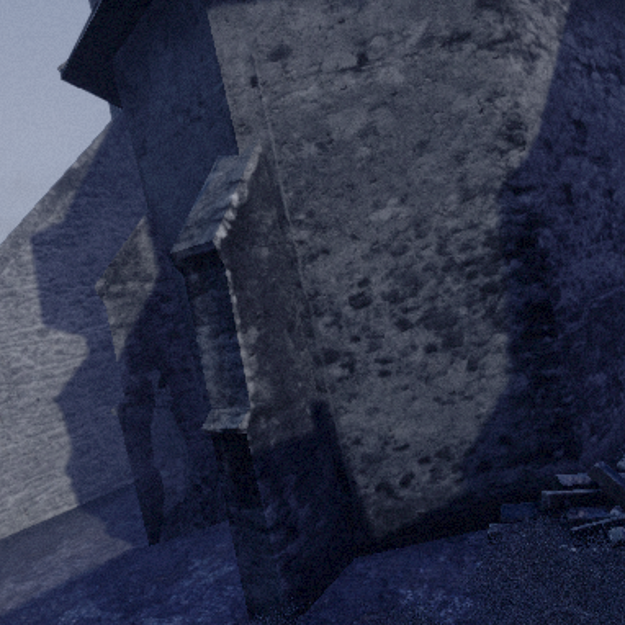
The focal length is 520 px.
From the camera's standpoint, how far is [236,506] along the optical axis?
18.5ft

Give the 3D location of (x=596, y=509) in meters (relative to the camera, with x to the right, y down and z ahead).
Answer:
(3.18, 2.21, 5.45)

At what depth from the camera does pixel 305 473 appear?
5.94 meters

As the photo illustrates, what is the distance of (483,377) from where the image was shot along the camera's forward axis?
618 centimetres

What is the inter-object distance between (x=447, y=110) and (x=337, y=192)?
62.1 inches

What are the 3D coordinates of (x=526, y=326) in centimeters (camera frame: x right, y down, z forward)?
(260, 17, 611)

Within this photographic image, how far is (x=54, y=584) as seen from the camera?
7.88 meters

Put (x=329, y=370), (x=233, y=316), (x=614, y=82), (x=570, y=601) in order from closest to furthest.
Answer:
(x=570, y=601)
(x=233, y=316)
(x=329, y=370)
(x=614, y=82)

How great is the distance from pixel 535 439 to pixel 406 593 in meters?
2.40

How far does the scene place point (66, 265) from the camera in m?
11.7

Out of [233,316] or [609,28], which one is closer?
[233,316]

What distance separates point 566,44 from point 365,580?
7.30m

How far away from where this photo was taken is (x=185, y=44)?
263 inches

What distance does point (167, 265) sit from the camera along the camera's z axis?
27.6 ft

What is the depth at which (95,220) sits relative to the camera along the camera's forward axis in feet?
39.9

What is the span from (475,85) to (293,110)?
2.11 m

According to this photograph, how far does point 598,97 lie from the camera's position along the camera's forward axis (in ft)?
23.9

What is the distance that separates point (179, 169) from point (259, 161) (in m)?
1.84

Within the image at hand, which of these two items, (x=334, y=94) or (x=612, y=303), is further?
(x=612, y=303)

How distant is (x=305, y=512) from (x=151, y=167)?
5.48 meters

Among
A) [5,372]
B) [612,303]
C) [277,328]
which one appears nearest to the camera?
[277,328]

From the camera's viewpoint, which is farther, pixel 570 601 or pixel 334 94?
pixel 334 94

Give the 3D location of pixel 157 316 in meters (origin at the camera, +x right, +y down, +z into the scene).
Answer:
(-2.33, 0.08, 8.39)
